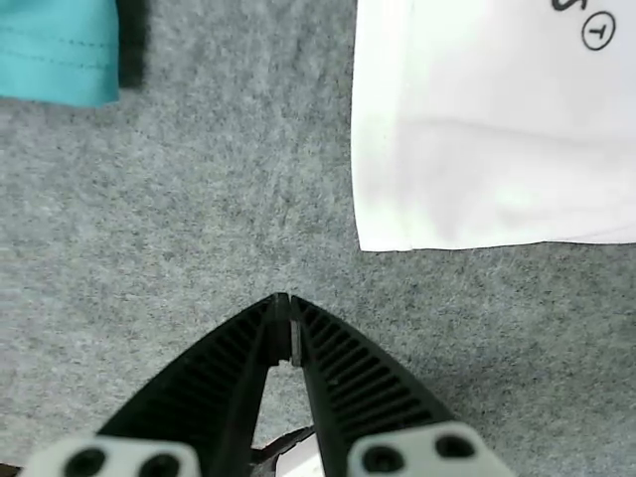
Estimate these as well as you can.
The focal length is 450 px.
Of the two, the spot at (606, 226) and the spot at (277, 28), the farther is the spot at (606, 226).
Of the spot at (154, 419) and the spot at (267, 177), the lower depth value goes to the spot at (154, 419).
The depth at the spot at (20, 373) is 23 cm.
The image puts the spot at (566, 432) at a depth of 24 cm.
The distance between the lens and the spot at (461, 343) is 22 cm.
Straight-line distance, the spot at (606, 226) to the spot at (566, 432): 13 cm.
